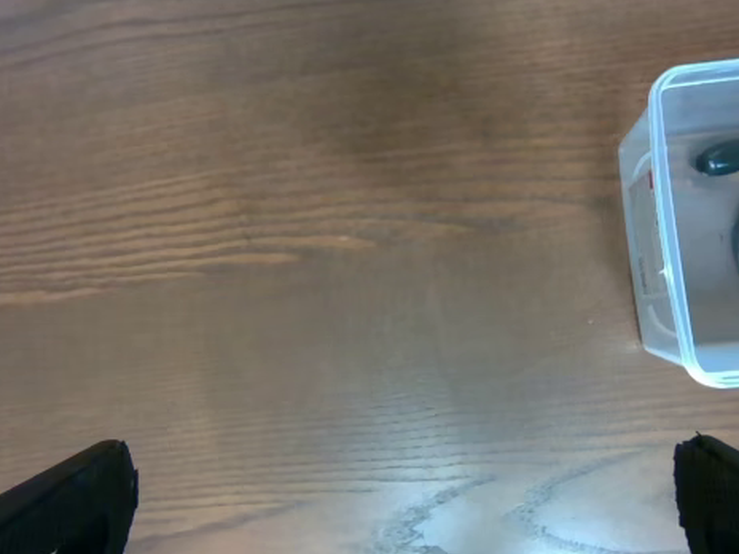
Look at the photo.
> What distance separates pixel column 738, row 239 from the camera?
35.6 centimeters
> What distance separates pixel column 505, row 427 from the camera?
37.7 centimeters
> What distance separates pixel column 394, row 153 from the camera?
40.4 centimeters
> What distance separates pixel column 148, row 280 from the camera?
42.6 centimeters
